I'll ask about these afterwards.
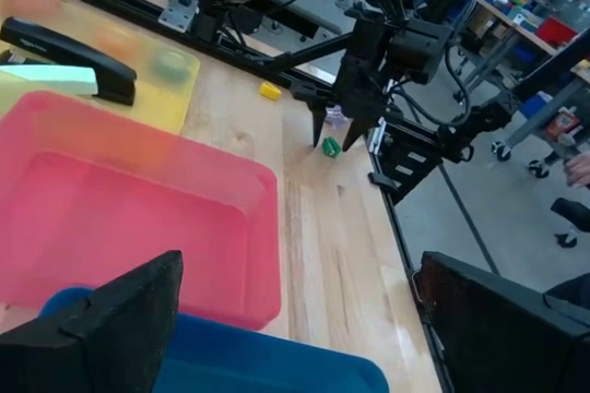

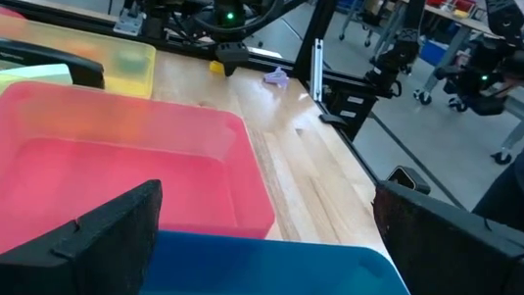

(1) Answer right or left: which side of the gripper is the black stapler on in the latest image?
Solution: left
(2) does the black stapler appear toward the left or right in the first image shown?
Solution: left
